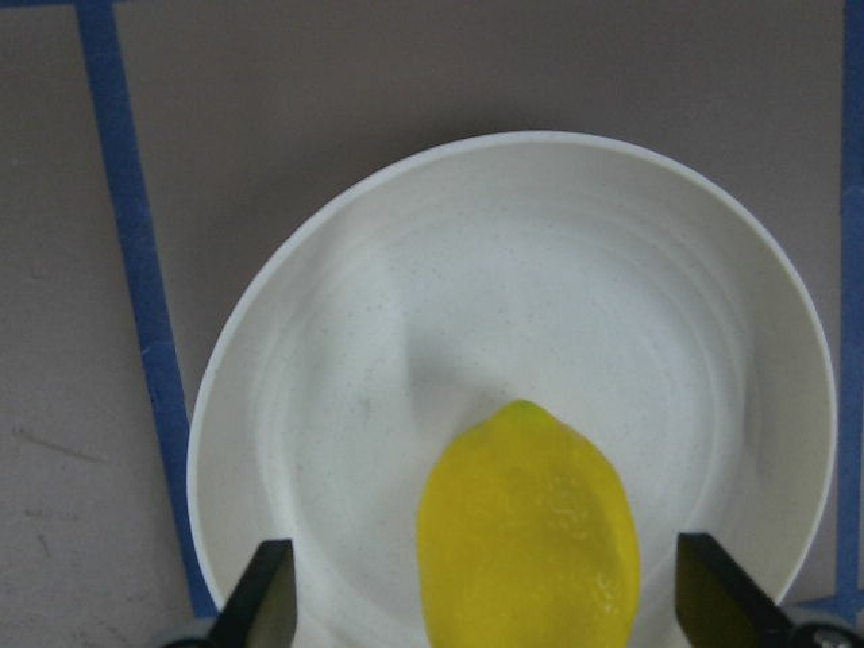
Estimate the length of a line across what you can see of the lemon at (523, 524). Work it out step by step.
Physical size ≈ 5.9 cm
Edge pixels: (417, 524), (633, 524)
Apparent size = 633 - 417 = 216 px
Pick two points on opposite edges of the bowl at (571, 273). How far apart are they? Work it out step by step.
Physical size ≈ 19.0 cm
Edge pixels: (201, 389), (833, 389)
Apparent size = 833 - 201 = 632 px
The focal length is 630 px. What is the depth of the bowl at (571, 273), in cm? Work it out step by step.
Depth = focal length · physical size / apparent size = 630 · 19.0 / 632 = 18.9 cm
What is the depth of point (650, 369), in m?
0.210
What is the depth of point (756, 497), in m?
0.213
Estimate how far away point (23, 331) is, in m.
0.183
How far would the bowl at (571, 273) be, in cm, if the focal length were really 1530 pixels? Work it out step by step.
Depth = focal length · physical size / apparent size = 1530 · 19.0 / 632 = 46.0 cm
